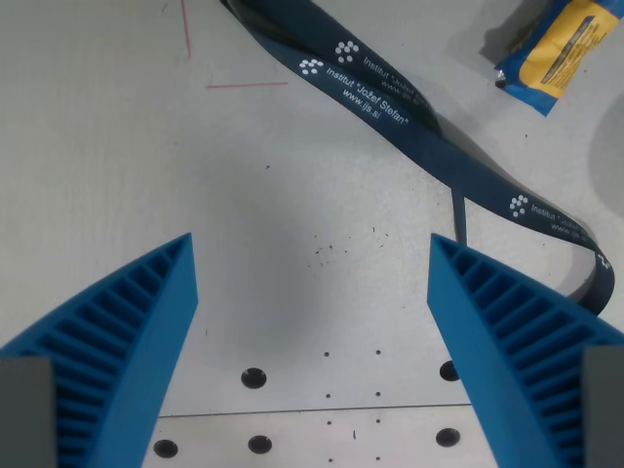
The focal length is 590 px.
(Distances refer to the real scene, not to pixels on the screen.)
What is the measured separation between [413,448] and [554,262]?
7.08 inches

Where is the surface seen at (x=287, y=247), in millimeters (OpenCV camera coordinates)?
(-18, 5, 382)

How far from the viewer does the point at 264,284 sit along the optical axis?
1.291 ft

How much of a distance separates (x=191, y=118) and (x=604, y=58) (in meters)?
0.238

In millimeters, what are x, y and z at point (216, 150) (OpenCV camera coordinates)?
(-59, -54, 354)

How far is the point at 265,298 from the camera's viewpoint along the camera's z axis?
0.398 meters

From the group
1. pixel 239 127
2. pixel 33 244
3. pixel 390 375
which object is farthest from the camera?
pixel 390 375

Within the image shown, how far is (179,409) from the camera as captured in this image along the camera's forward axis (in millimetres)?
438

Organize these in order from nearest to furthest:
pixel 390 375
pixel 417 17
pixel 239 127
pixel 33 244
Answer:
pixel 417 17, pixel 239 127, pixel 33 244, pixel 390 375

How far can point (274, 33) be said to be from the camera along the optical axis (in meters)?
0.320

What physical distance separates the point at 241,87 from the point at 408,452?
30.2 centimetres

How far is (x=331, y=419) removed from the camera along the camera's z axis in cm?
44.4

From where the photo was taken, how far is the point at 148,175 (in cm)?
36.0

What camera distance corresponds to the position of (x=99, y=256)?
38.3cm

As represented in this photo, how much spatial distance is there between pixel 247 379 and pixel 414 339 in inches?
4.88

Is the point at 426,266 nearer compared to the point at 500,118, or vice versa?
the point at 500,118

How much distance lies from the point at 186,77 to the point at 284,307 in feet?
0.530

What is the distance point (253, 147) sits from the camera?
35.4cm

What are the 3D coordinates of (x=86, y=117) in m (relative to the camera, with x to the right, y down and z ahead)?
(-0.133, -0.071, 0.345)

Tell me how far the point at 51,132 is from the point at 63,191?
3.7 centimetres

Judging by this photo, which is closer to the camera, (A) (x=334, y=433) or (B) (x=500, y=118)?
(B) (x=500, y=118)

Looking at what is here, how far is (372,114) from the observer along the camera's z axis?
13.43 inches

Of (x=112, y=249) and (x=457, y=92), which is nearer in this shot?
(x=457, y=92)
